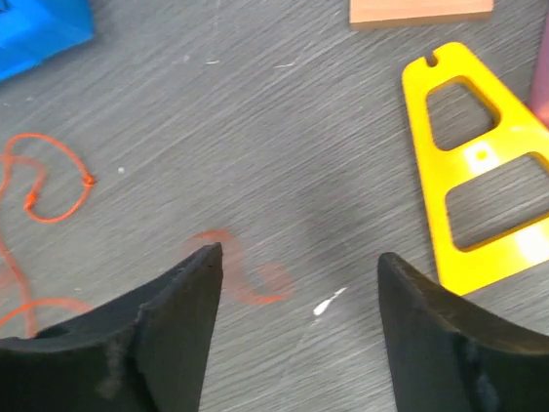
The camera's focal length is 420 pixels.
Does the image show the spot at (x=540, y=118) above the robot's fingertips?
Yes

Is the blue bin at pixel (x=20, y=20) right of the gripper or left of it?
Left

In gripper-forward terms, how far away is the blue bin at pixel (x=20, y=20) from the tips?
About 5.9 inches

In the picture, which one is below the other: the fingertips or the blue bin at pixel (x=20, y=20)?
The fingertips

